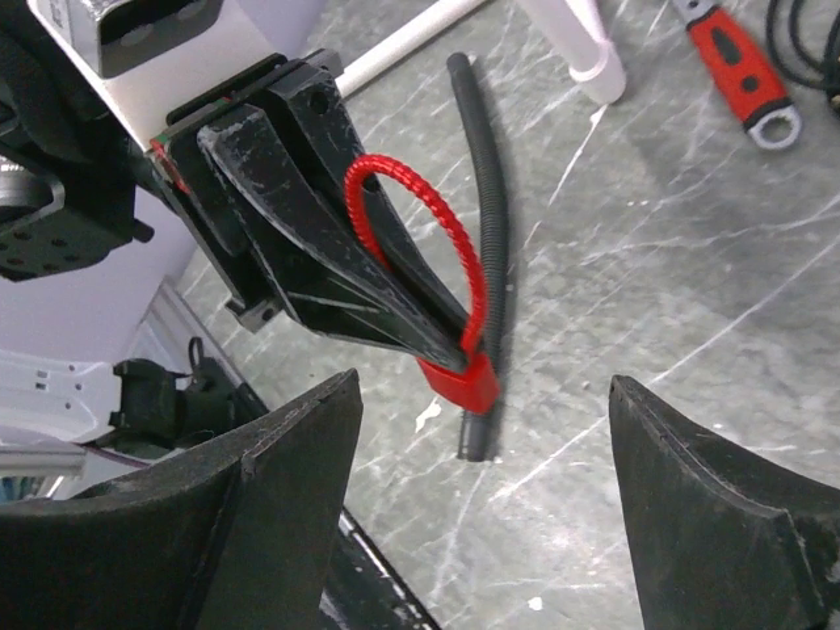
For the fingertips to be even with the red-handled wrench, the arm must advance 0.309 m.
The camera is separated from the red lock at (469, 390) by 0.250 m.
The horizontal offset in the image from the tool tip to the red-handled wrench is 0.175 m to the right.
The red lock at (469, 390) is positioned to the gripper's left.
